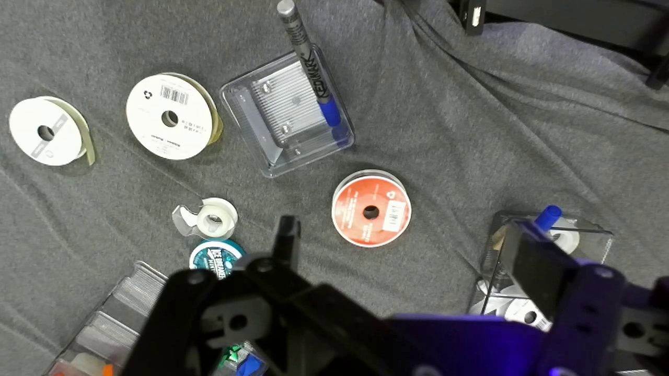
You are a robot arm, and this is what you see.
[request] If the two objects were actually the same size, which would look smaller in the image, the round orange-red ribbon spool seen at (355, 212) or the slim grey cylindrical marker seen at (309, 63)?
[reply] the round orange-red ribbon spool
[request] Starting at the camera, which would the arm touch after the shorter straight move, the slim grey cylindrical marker seen at (309, 63) or the round orange-red ribbon spool seen at (355, 212)?
[reply] the slim grey cylindrical marker
